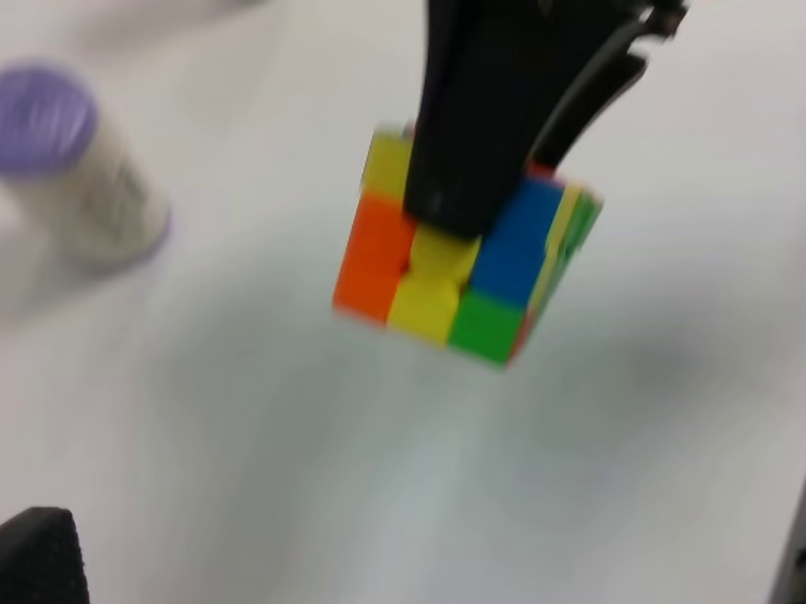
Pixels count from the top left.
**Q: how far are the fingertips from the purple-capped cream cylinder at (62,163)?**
It's 0.350 metres.

